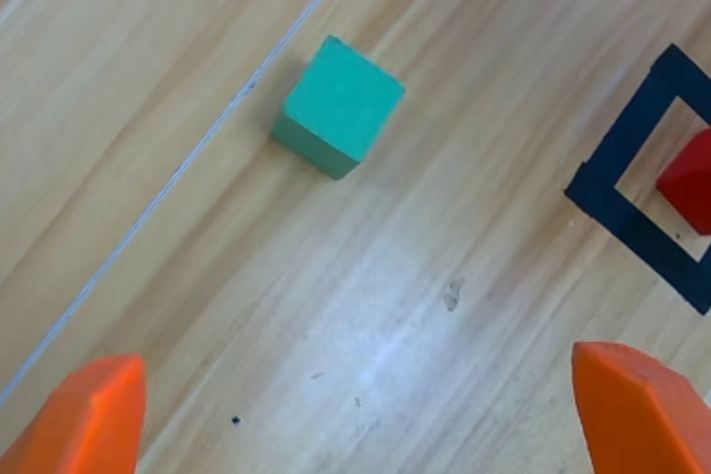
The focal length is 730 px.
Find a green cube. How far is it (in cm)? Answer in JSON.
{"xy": [331, 118], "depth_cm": 30.3}
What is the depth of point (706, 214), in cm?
36.5
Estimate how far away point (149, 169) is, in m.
0.329
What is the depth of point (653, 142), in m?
0.376
